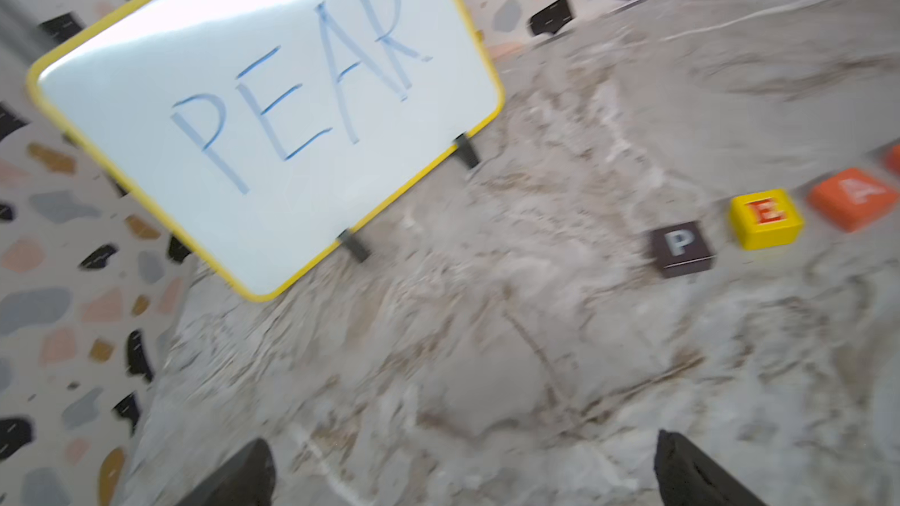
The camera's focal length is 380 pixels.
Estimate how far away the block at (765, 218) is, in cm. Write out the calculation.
Real span ≈ 3.3 cm
Edge pixels: (761, 192), (771, 246)
Span in the image = √((771 − 761)² + (246 − 192)²) = 55 px
Depth = focal length × real span / span in the image = 380 × 3.3 / 55 = 22.8 cm
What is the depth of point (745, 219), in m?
0.244
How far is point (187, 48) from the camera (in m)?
0.276
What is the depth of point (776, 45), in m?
0.344
